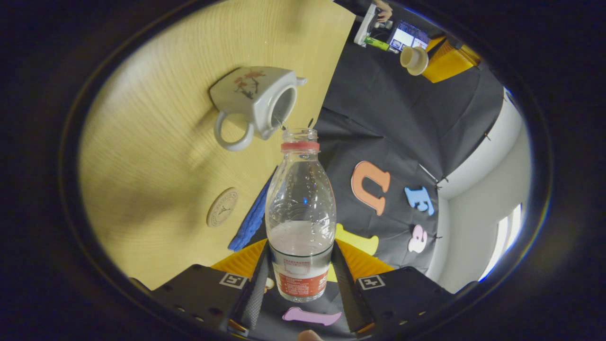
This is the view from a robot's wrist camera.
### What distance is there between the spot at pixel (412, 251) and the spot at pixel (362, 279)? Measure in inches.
46.4

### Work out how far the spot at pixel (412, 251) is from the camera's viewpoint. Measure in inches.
29.9

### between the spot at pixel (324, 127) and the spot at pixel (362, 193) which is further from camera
spot at pixel (324, 127)

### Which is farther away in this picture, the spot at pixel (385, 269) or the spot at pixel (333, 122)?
spot at pixel (333, 122)

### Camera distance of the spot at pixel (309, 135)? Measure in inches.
4.3

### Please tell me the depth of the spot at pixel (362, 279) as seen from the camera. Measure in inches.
2.5

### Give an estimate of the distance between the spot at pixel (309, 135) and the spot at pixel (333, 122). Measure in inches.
41.7

